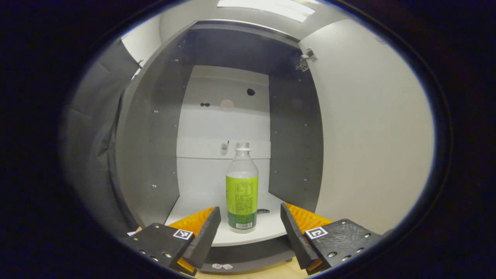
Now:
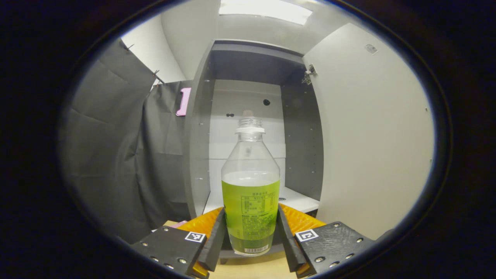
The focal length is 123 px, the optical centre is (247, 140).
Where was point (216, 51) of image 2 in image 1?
[196, 30]
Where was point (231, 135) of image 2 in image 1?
[204, 129]
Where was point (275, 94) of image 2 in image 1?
[261, 83]
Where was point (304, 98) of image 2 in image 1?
[297, 86]
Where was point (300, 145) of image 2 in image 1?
[289, 144]
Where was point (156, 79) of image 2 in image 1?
[138, 68]
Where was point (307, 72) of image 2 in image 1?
[304, 56]
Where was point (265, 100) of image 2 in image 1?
[249, 90]
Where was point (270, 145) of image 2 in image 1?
[252, 143]
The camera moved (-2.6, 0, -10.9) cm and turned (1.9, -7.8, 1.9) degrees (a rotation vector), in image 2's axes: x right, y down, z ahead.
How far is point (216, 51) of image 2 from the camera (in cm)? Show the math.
Same point in image 1: (196, 30)
Lens distortion: too large to triangulate
Depth by eye ≈ 35.3 cm
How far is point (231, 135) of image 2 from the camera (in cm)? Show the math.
Same point in image 1: (204, 129)
Lens distortion: small
Corrected for the turn = (204, 129) rotated by (-1.9, 7.8, -1.9) degrees = (222, 135)
Shift in x = 222 - 231 = -9 px, too small to triangulate
Depth by eye ≈ 57.8 cm
